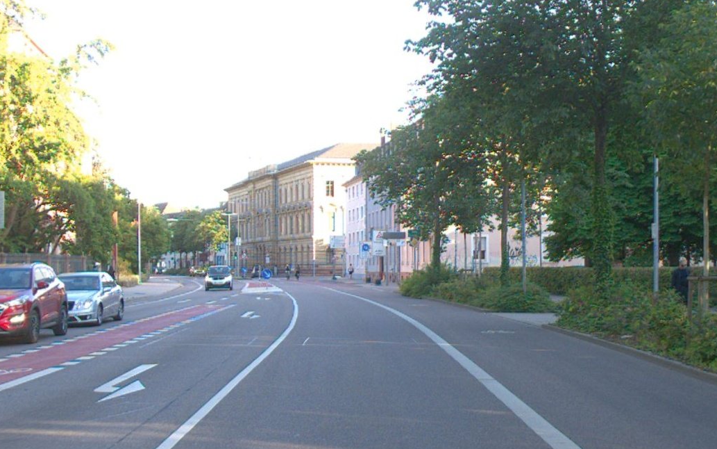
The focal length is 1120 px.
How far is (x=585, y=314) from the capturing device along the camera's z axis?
26583mm

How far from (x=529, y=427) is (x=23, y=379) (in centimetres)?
838

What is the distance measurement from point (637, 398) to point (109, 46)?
156 ft

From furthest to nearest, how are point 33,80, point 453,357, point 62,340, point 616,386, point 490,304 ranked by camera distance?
point 33,80 → point 490,304 → point 62,340 → point 453,357 → point 616,386

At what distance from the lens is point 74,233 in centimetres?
7262

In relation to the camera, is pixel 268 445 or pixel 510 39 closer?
pixel 268 445

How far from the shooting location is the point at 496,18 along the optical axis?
80.6 ft

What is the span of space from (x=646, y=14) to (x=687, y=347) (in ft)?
26.5

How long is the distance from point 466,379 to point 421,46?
1217 cm

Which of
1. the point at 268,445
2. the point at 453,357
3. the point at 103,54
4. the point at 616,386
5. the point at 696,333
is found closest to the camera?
the point at 268,445

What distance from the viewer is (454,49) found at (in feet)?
82.7

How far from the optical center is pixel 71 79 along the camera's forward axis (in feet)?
183

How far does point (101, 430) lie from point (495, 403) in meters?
4.45

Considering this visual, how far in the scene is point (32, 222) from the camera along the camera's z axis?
63.1m

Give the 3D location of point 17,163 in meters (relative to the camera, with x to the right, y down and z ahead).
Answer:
(-17.30, -2.93, 57.85)

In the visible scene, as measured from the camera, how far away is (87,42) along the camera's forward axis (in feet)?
189

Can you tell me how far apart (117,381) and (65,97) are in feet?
130

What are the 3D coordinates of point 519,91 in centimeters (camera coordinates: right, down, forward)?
(427, -337, 2971)

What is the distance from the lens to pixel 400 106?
57.8m

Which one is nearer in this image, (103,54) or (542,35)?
(542,35)

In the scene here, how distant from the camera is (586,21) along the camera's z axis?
2374 cm

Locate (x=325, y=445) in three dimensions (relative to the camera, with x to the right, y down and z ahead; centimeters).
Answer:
(-29, 182, 966)

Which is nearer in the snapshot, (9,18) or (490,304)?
(490,304)
